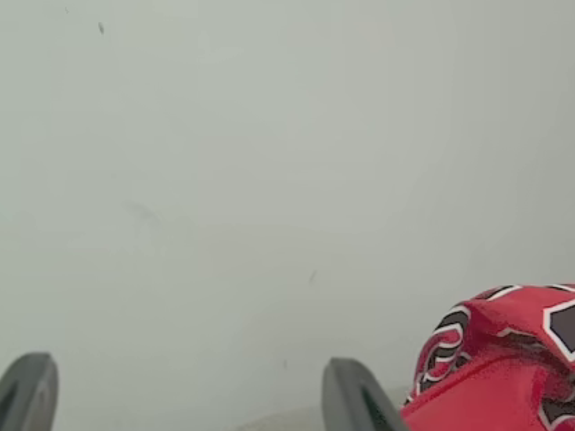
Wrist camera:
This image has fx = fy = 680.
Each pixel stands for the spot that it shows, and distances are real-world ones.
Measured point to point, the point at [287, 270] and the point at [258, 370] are 0.112 m apart.
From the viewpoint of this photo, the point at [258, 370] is 0.697 m away.
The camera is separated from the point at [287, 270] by 0.679 m.
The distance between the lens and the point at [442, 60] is 0.670 m.
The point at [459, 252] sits 0.727 m from the camera.
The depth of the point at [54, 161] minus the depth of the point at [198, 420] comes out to -0.098 m.
